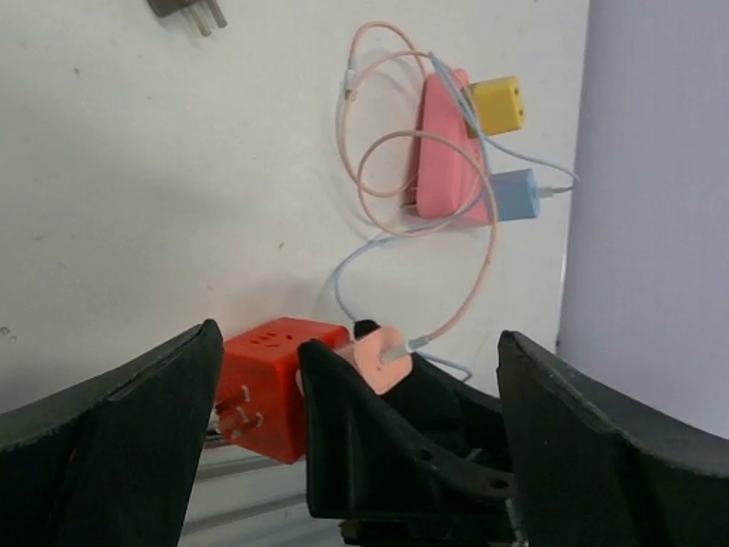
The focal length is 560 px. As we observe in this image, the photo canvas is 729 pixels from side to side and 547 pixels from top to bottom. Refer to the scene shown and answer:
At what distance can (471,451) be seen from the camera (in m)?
0.286

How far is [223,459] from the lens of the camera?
0.330 m

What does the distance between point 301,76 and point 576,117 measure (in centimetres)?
57.0

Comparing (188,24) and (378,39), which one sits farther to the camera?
(378,39)

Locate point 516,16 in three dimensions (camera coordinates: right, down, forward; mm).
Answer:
(173, -292, 622)

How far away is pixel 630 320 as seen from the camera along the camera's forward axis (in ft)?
2.640

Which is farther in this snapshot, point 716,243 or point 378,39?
point 716,243

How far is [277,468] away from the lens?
36.5cm

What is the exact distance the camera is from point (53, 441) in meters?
0.076

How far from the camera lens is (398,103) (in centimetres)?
45.1

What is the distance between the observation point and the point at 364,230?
16.74 inches

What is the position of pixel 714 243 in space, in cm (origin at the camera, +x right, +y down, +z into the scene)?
(48.3, -4.1, 74.9)

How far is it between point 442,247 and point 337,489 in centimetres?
30.0

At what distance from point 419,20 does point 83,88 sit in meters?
0.305

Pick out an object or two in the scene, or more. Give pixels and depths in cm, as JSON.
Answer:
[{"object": "red cube", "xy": [269, 385], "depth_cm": 27.3}, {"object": "plug", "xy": [384, 355], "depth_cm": 28.5}]

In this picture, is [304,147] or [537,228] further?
[537,228]

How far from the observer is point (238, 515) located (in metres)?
0.341

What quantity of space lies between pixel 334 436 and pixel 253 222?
143 mm
